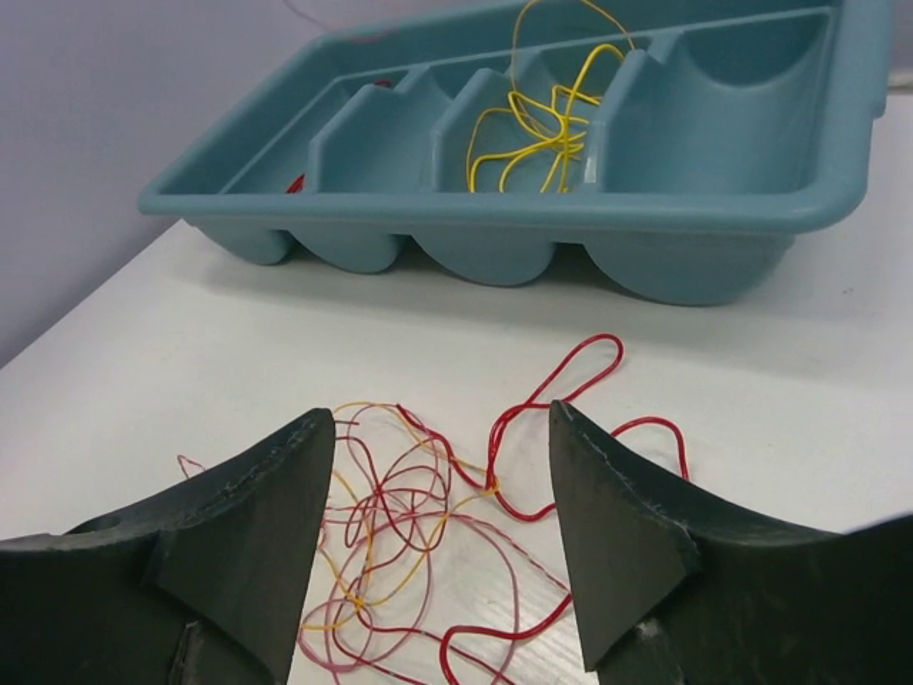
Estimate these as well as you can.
To line the gripper up with the blue tray located at [728, 143], it needs to move 7.8 inches right.
